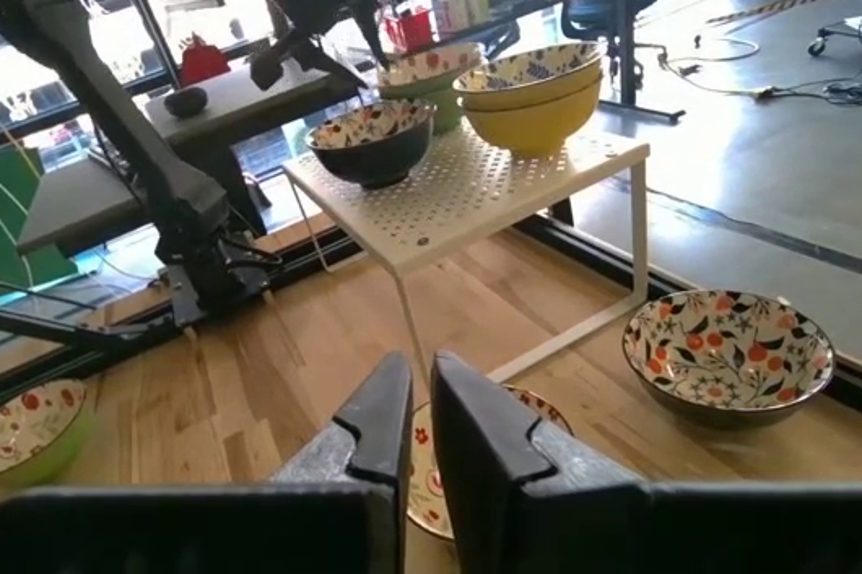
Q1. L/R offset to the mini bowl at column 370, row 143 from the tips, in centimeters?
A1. 1.4 cm left

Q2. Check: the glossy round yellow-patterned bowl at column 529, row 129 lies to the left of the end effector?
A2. Nope

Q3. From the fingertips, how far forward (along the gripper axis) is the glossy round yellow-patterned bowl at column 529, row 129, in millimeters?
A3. Roughly 330 mm

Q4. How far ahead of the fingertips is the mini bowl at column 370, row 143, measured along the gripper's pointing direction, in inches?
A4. Roughly 13.6 in

